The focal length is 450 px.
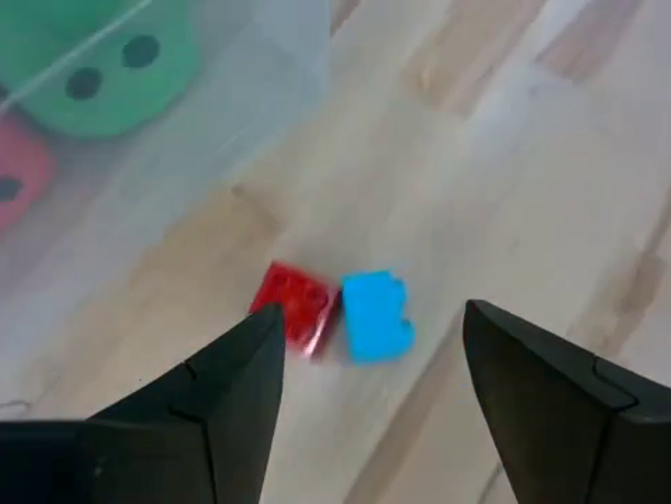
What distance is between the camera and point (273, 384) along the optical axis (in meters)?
0.092

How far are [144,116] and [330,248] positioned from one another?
0.121m

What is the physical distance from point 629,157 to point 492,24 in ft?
0.329

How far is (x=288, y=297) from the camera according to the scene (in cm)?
19.0

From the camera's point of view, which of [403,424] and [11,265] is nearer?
[403,424]

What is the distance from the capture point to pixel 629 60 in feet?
0.757

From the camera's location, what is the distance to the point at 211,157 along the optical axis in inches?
9.18

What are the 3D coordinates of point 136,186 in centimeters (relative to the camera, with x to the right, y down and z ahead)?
(-10.1, -3.3, 23.2)

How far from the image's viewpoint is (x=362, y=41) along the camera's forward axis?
0.811 ft

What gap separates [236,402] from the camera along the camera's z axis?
0.070 m

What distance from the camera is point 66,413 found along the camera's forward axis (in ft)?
0.660

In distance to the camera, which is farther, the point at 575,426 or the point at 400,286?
the point at 400,286

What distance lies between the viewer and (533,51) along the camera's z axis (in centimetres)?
23.7

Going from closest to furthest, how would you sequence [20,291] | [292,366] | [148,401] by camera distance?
1. [148,401]
2. [292,366]
3. [20,291]

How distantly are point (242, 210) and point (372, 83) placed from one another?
0.314ft

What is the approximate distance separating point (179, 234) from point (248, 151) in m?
0.054

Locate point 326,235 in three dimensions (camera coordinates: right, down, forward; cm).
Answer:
(-0.4, -0.8, 21.6)

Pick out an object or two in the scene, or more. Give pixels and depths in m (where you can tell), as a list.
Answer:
- small red block (294, 308)
- small blue block (373, 318): 0.172 m
